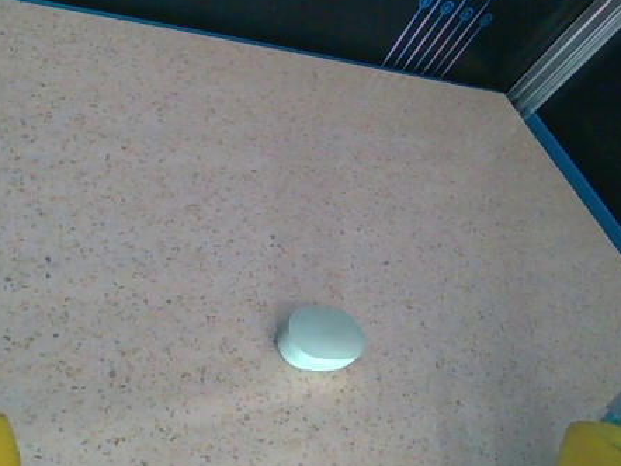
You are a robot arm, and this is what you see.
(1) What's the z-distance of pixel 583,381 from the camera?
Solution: 51.4 cm.
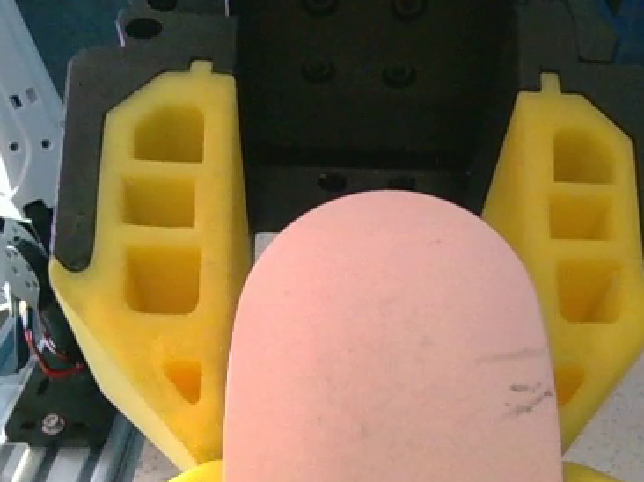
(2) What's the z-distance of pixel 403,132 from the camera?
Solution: 14.8 cm.
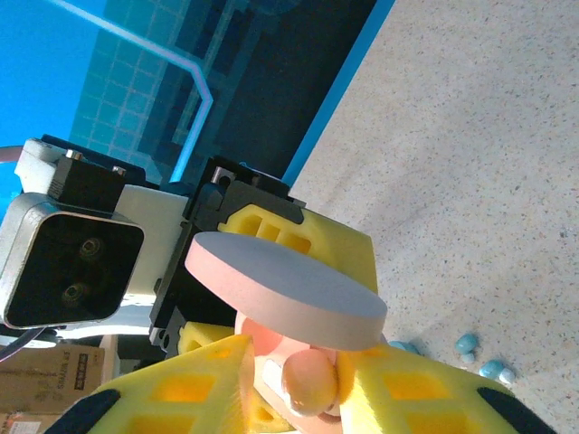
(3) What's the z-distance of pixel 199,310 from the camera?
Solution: 16.4 cm.
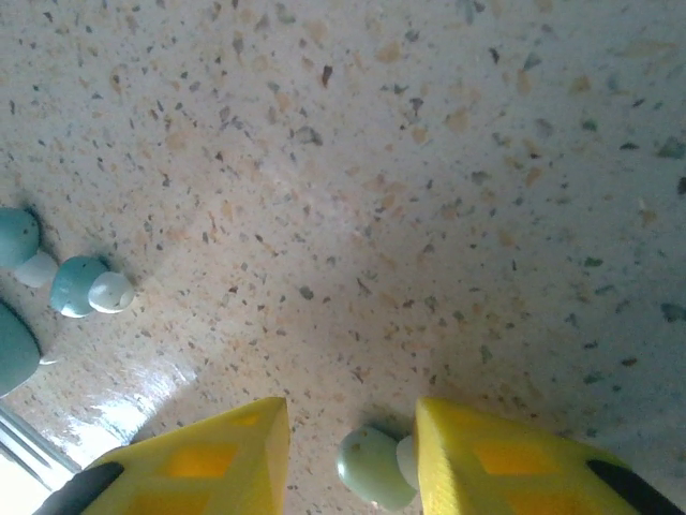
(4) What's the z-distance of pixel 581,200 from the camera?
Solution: 6.7 cm.
